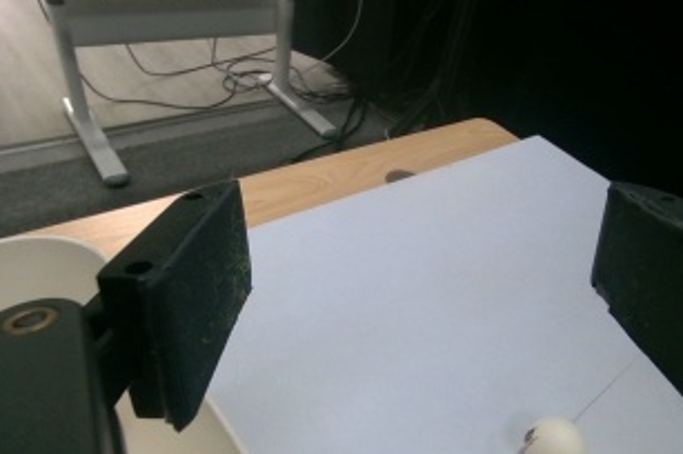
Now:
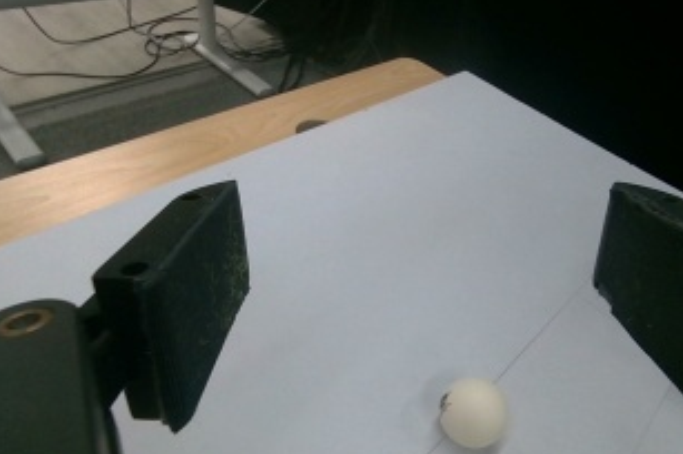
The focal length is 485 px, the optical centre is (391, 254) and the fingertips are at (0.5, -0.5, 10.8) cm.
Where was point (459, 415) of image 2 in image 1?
[544, 449]
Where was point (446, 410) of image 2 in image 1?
[531, 444]
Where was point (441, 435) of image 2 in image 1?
out of view
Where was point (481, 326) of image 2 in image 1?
[558, 372]
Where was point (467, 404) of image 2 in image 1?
[553, 440]
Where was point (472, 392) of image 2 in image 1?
[557, 429]
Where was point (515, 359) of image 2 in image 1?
[588, 405]
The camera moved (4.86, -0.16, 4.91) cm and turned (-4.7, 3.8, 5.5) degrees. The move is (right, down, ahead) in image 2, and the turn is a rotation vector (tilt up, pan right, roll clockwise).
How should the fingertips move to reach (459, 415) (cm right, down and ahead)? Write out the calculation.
Same point in image 1: (544, 449)
Lens distortion: small
Corrected for the turn = (544, 449) rotated by (4.7, -3.8, -5.5) degrees = (521, 388)
Disparity in x = 521 - 459 = 62 px
Pixels from centre = 521 - 391 = 130 px
Depth = (focal length × move right - pixels from centre × move ahead) / disparity = (485 × 4.86 - 130 × 4.91) / 62 = (2357.1 - 638.3) / 62 = 1718.8 / 62 = 27.7 cm
Right of the camera = (x - centre x) × depth / focal length = (459 - 391) × 27.7 / 485 = 3.9 cm
Down from the camera = (y - centre y) × depth / focal length = (415 - 254) × 27.7 / 485 = 9.2 cm
From the fingertips = (right, down, depth) - fingertips = (3.9, 9.2, 27.7) - (0.5, -0.5, 10.8) = (3.4, 9.7, 16.9) cm
Is that point where the fingertips would close? no
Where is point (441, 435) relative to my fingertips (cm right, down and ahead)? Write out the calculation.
Same point in image 1: out of view, so can't triangulate
Estimated depth ≈ 29.3 cm
Right of the camera = (x - centre x) × depth / focal length = (441 - 391) × 29.3 / 485 = 3.0 cm
Down from the camera = (y - centre y) × depth / focal length = (435 - 254) × 29.3 / 485 = 10.9 cm
From the fingertips = (right, down, depth) - fingertips = (3.0, 10.9, 29.3) - (0.5, -0.5, 10.8) = (2.5, 11.4, 18.5) cm
Is that point where the fingertips would close? no
